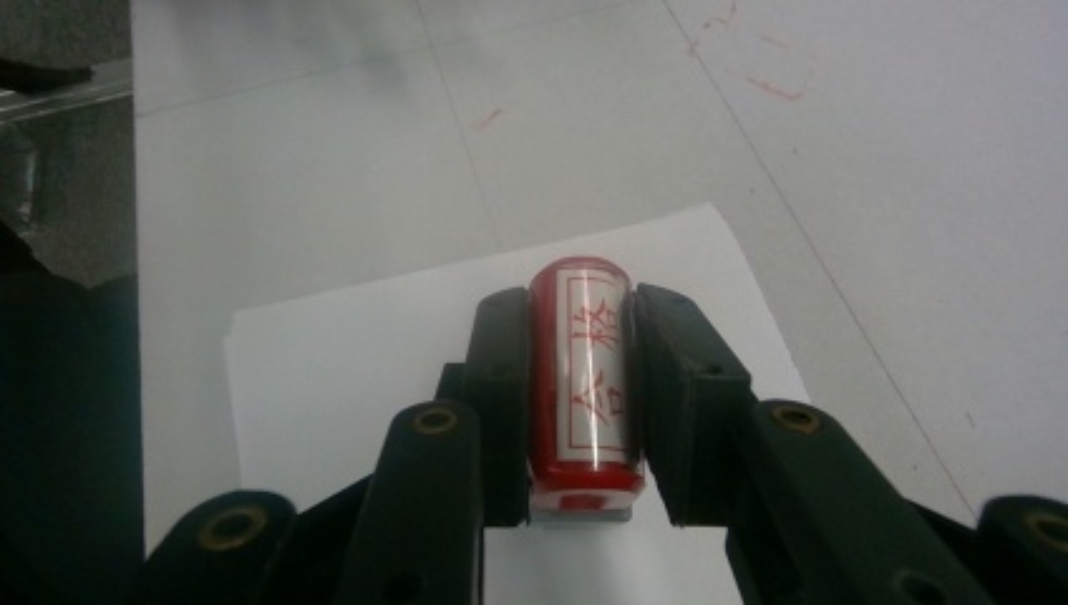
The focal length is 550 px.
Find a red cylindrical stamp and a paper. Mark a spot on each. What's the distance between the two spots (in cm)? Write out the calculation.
Red cylindrical stamp: at (583, 444), depth ~ 8.7 cm
Paper: at (338, 354), depth ~ 15.2 cm
Gap in the image plane ~ 6.2 cm
Depth gap = 15.2 - 8.7 = 6.5 cm
Straight-line distance = sqrt(gap in the image plane**2 + depth gap**2) = sqrt(6.2**2 + 6.5**2) = 9.0 cm
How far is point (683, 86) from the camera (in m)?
0.194
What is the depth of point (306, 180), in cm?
17.7
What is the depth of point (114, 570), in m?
0.232
